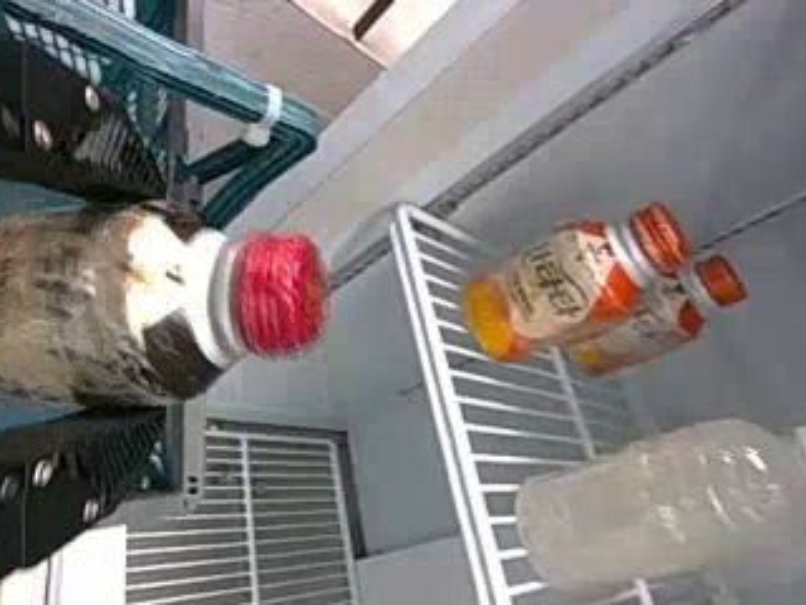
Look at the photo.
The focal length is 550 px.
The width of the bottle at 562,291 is 62mm.
